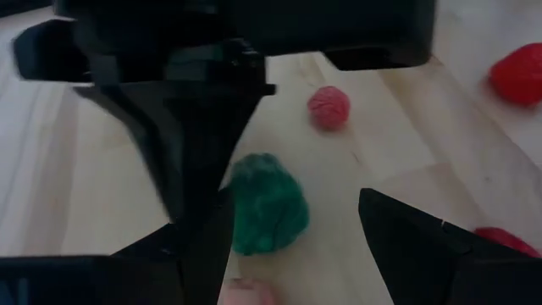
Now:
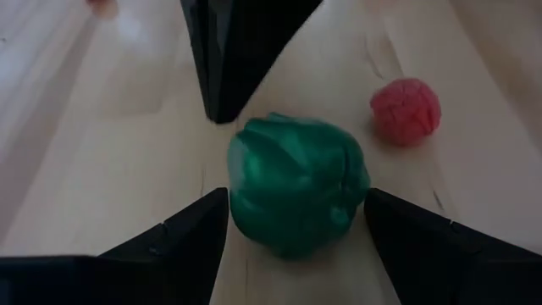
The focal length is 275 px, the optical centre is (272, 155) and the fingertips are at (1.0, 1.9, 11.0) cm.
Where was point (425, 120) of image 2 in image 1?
[341, 111]
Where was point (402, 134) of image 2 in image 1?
[329, 122]
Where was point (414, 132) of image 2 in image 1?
[336, 119]
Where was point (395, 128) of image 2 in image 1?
[324, 118]
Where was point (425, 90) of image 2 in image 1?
[339, 93]
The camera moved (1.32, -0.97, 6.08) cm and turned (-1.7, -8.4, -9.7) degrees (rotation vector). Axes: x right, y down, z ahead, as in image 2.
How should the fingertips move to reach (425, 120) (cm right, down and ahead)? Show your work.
Same point in image 1: (341, 111)
Lens distortion: small
Without the rotation = (341, 111) rotated by (1.7, 8.4, 9.7) degrees = (394, 117)
Disparity in x = 394 - 425 = -31 px
Pixels from centre = 394 - 272 = 122 px
Depth = (focal length * move right - pixels from centre * move ahead) / disparity = (275 * 1.32 - 122 * 6.08) / (-31) = (363 - 741.76) / (-31) = -378.76 / (-31) = 12.2 cm
Right of the camera = (x - centre x) * depth / focal length = (425 - 272) * 12.2 / 275 = 6.8 cm
Down from the camera = (y - centre y) * depth / focal length = (120 - 155) * 12.2 / 275 = -1.6 cm
From the fingertips = (right, down, depth) - fingertips = (6.8, -1.6, 12.2) - (1.0, 1.9, 11.0) = (5.8, -3.5, 1.2) cm
Between the fingers? no
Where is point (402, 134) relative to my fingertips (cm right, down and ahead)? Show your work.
Same point in image 1: (329, 122)
Lens distortion: small
Without the rotation = (329, 122) rotated by (1.7, 8.4, 9.7) degrees = (379, 126)
Disparity in x = 379 - 402 = -23 px
Pixels from centre = 379 - 272 = 107 px
Depth = (focal length * move right - pixels from centre * move ahead) / disparity = (275 * 1.32 - 107 * 6.08) / (-23) = (363 - 650.56) / (-23) = -287.56 / (-23) = 12.5 cm
Right of the camera = (x - centre x) * depth / focal length = (402 - 272) * 12.5 / 275 = 5.9 cm
Down from the camera = (y - centre y) * depth / focal length = (134 - 155) * 12.5 / 275 = -1.0 cm
From the fingertips = (right, down, depth) - fingertips = (5.9, -1.0, 12.5) - (1.0, 1.9, 11.0) = (4.9, -2.9, 1.5) cm
Between the fingers? no
